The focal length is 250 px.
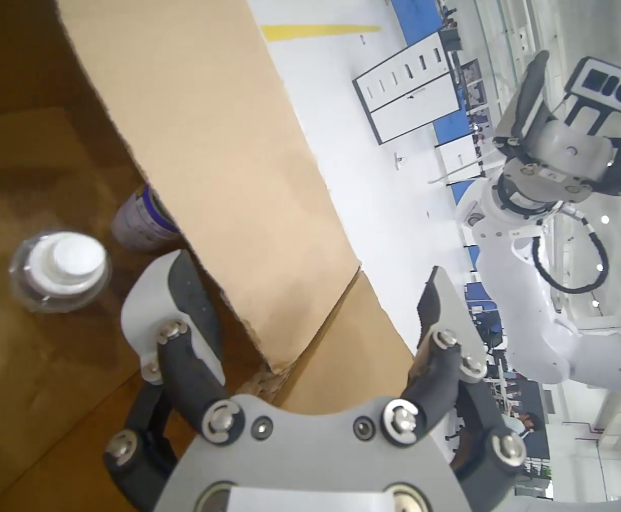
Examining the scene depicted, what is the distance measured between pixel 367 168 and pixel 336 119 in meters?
0.58

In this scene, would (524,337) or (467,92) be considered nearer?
(524,337)

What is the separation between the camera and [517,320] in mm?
406

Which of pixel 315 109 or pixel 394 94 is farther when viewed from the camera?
pixel 394 94

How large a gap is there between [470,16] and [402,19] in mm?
2451

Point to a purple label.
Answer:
(134, 223)

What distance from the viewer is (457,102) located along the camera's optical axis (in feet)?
6.79

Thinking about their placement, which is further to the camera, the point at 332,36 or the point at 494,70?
the point at 494,70

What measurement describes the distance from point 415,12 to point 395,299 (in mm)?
5381

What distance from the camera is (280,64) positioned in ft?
4.92

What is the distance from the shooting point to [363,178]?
2268 millimetres

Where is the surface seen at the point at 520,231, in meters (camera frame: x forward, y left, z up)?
(0.283, -0.255, 0.029)

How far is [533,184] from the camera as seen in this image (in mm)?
214

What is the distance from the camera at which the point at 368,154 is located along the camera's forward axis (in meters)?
2.43

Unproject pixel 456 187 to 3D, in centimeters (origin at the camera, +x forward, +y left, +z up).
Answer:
(596.4, -364.2, 171.2)

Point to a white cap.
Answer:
(59, 272)

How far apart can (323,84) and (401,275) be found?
205.0 centimetres

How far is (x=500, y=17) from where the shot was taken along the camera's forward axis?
497.7 centimetres

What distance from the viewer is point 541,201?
8.89 inches
